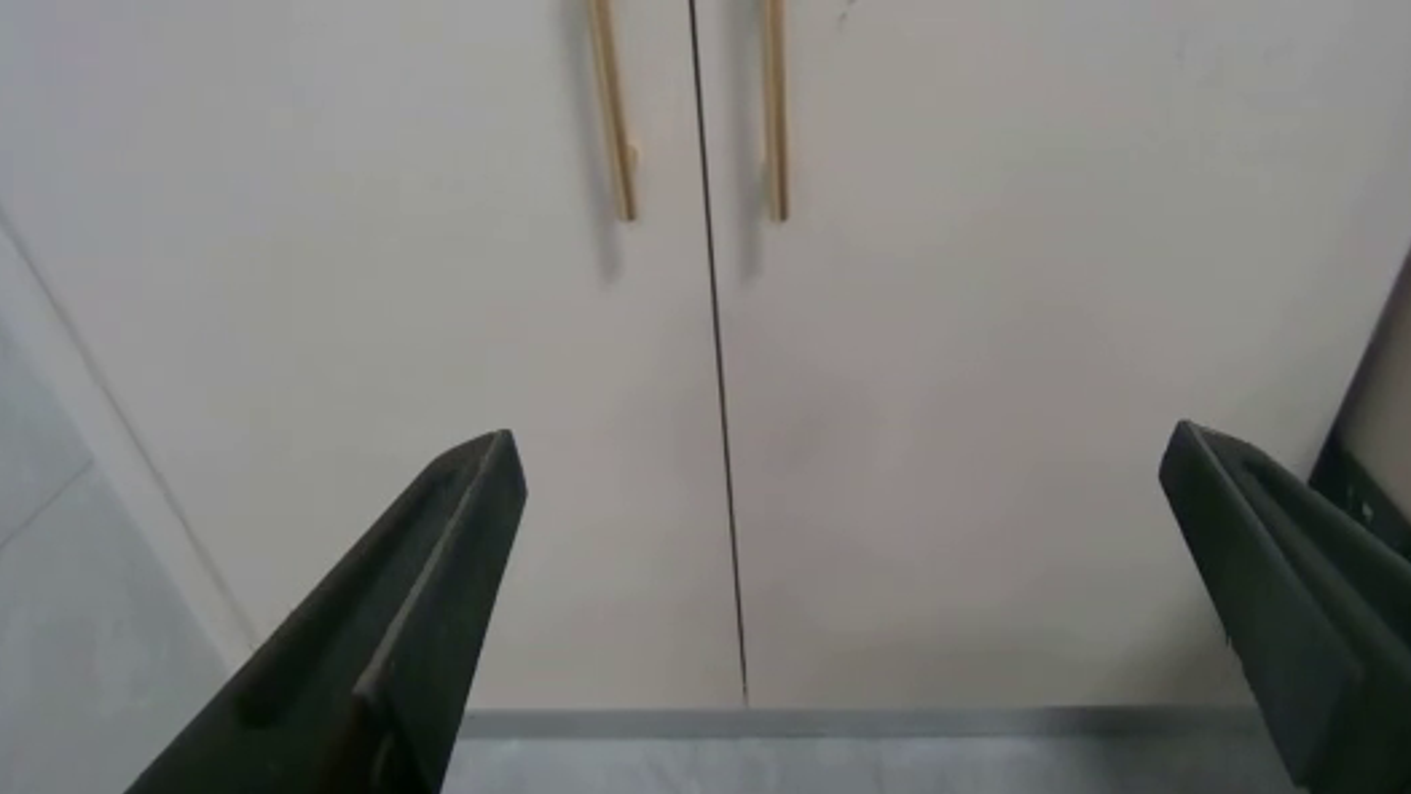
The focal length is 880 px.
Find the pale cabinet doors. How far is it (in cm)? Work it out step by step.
Position in the image: (1004, 320)
Endpoints: (728, 354), (1361, 354)
Size in pixels = 1361 - 728 = 633 px
Actual size: about 39.4 cm
Depth = focal length * actual size / size in pixels = 880 * 39.4 / 633 = 54.8 cm
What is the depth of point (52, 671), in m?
0.548
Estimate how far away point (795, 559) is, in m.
0.648
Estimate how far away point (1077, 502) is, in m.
0.615
